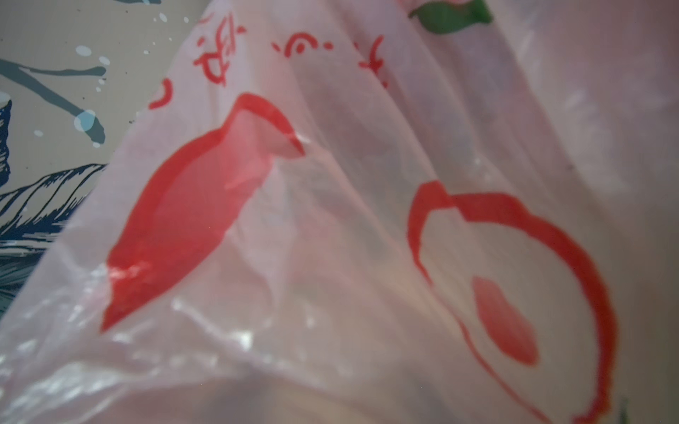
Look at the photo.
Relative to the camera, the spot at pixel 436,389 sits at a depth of 0.07 metres.
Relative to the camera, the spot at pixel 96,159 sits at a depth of 0.34 metres.
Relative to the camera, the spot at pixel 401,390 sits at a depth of 0.09 metres.
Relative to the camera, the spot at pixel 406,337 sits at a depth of 0.10 metres.
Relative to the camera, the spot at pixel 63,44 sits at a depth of 0.31 metres.
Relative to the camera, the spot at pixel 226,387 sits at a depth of 0.09 metres.
